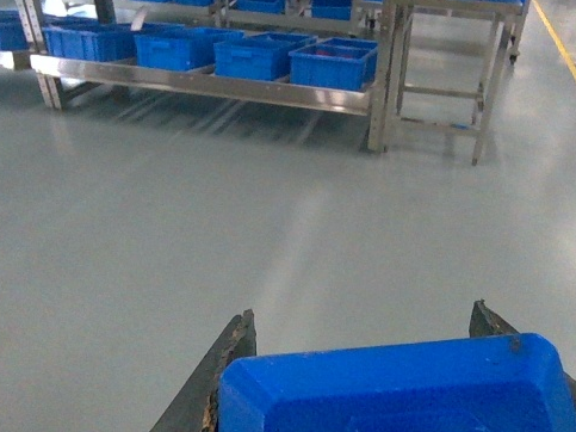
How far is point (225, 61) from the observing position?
2.417m

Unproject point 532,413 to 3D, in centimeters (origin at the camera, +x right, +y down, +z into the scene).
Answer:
(3.1, 2.5, 5.8)

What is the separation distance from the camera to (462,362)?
0.063m

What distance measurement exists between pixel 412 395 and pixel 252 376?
21 mm

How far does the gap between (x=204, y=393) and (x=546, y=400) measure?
0.155 feet

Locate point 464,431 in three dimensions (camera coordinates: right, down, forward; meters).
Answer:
(0.022, 0.027, 0.059)

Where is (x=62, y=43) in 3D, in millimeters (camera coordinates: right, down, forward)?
(-1164, -895, 2587)

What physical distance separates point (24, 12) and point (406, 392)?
3.091 meters

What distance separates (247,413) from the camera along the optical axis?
0.060 metres

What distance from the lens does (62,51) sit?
2614mm

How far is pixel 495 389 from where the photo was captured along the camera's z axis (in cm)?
6.0

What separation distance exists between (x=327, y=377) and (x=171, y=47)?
8.723ft

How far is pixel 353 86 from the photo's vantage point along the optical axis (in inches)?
87.82

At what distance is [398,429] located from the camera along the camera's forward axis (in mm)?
59

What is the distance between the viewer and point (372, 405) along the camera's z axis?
0.059m

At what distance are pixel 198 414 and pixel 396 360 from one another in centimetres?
2.9

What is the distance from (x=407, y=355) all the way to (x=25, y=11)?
121.42 inches

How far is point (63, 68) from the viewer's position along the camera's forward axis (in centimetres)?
263.6
